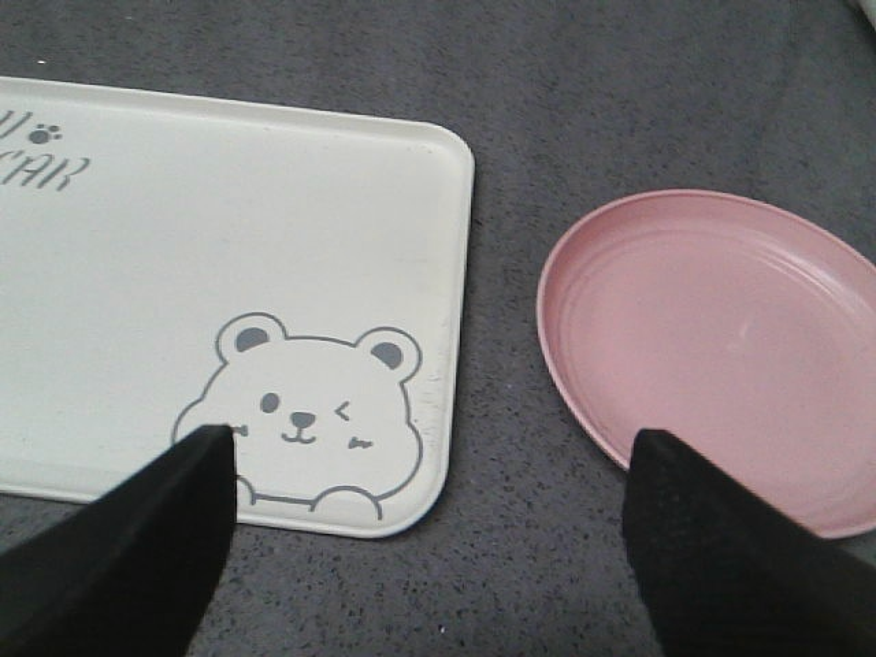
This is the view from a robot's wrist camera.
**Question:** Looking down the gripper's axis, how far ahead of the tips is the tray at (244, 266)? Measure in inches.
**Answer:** Approx. 10.1 in

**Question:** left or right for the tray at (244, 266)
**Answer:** Left

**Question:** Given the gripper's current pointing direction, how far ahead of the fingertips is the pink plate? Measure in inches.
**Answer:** Approx. 9.5 in

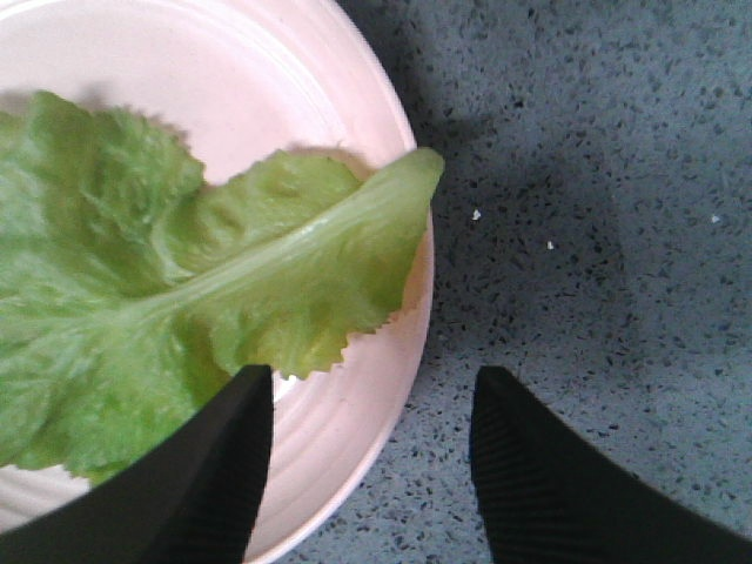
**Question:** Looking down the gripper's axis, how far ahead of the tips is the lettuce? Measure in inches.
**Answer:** Approx. 1.9 in

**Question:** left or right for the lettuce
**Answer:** Left

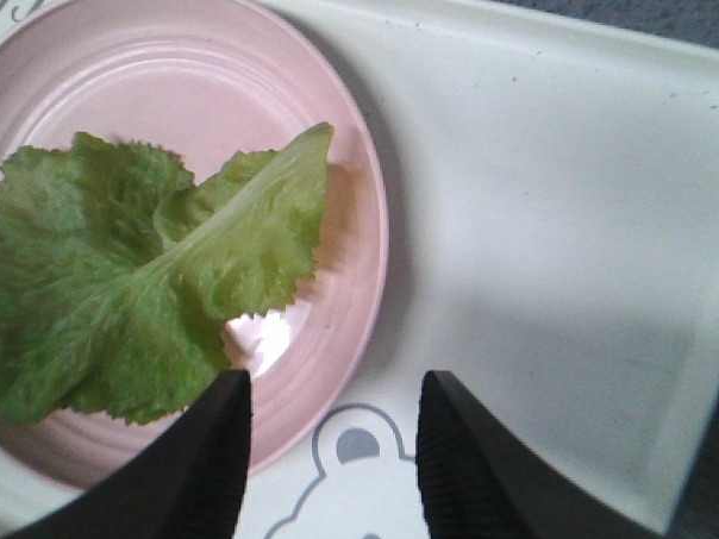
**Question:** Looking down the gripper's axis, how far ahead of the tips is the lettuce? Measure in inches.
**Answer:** Approx. 4.3 in

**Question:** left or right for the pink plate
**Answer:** Left

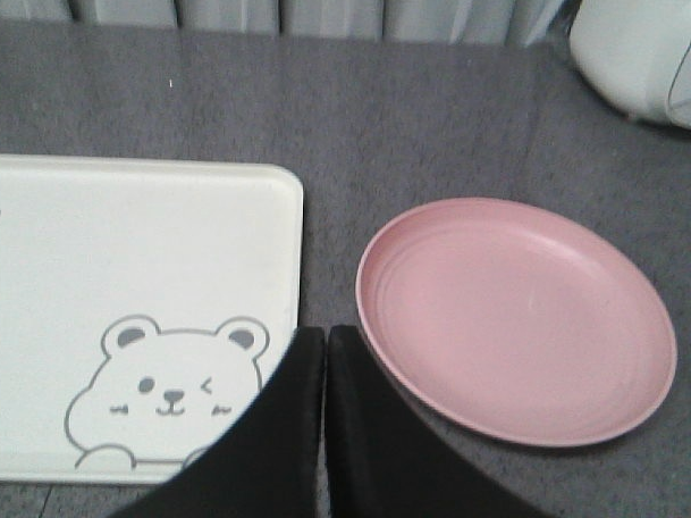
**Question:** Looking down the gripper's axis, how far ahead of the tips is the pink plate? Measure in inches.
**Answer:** Approx. 9.0 in

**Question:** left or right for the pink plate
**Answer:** Right

